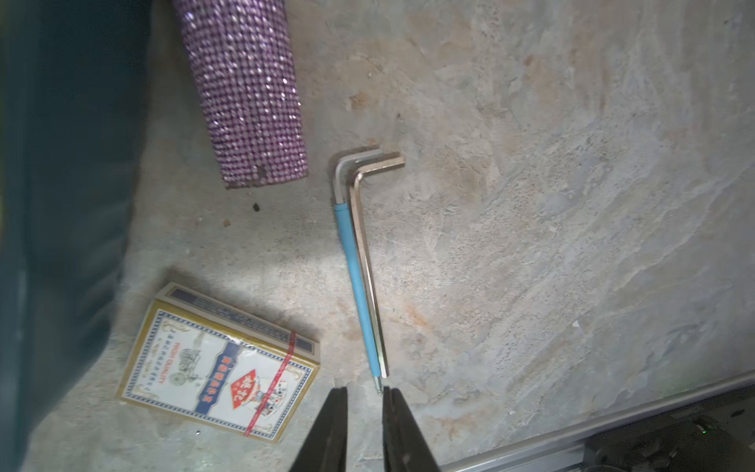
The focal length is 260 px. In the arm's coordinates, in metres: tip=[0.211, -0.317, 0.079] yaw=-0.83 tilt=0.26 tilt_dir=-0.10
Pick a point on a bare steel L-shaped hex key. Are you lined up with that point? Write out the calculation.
Bare steel L-shaped hex key: pixel (391, 163)
Where the gripper would land: (348, 299)
Gap right in the picture ≈ 0.024 m
Gap up in the picture ≈ 0.073 m
Picture right, in the arm's axes = (cos(yaw), sin(yaw)) = (cos(-0.83), sin(-0.83)) = (0.675, -0.738)
Picture up, in the arm's axes = (-sin(yaw), cos(yaw)) = (0.738, 0.675)
Move = gap right × picture right + gap up × picture up = 0.024 × (0.675, -0.738) + 0.073 × (0.738, 0.675) = (0.070, 0.032) m
Goal = tip + move = (0.211, -0.317) + (0.070, 0.032) = (0.281, -0.285) m
Distance to move = √(0.070² + 0.032²) = 0.077 m
Lined up (within 0.02 m)? 0.077 ≥ 0.02, so no
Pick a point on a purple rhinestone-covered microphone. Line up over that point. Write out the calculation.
Purple rhinestone-covered microphone: pixel (234, 33)
Where the gripper would land: (348, 299)
Gap right in the picture ≈ -0.038 m
Gap up in the picture ≈ 0.112 m
Picture right, in the arm's axes = (cos(yaw), sin(yaw)) = (cos(-0.83), sin(-0.83)) = (0.675, -0.738)
Picture up, in the arm's axes = (-sin(yaw), cos(yaw)) = (0.738, 0.675)
Move = gap right × picture right + gap up × picture up = -0.038 × (0.675, -0.738) + 0.112 × (0.738, 0.675) = (0.057, 0.104) m
Goal = tip + move = (0.211, -0.317) + (0.057, 0.104) = (0.268, -0.213) m
Distance to move = √(0.057² + 0.104²) = 0.119 m
Lined up before the move (within 0.02 m)? 0.119 ≥ 0.02, so no
